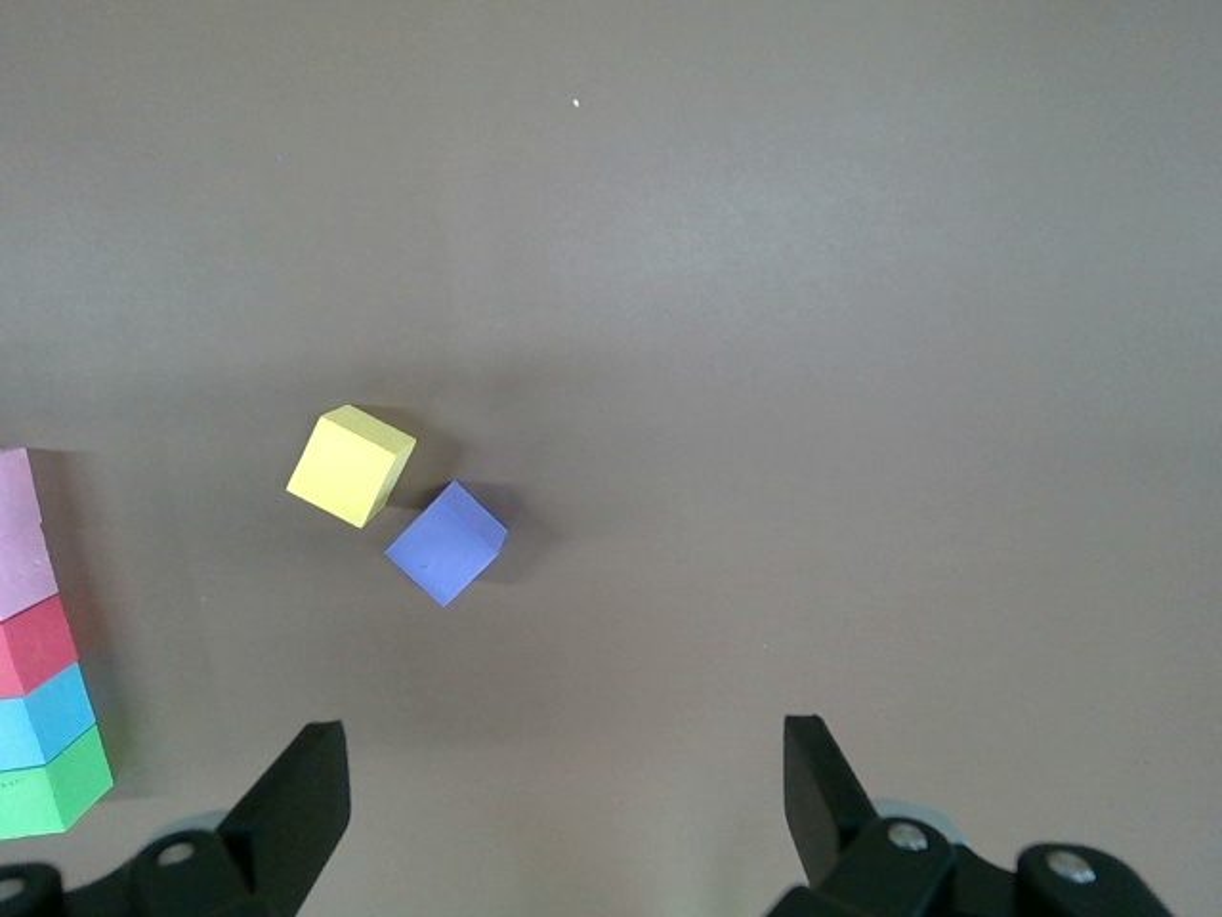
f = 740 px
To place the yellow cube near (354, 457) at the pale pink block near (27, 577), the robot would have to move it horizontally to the left in the image.
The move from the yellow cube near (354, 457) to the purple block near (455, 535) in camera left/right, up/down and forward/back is 2.7 inches to the right, 2.2 inches down and 0.6 inches forward.
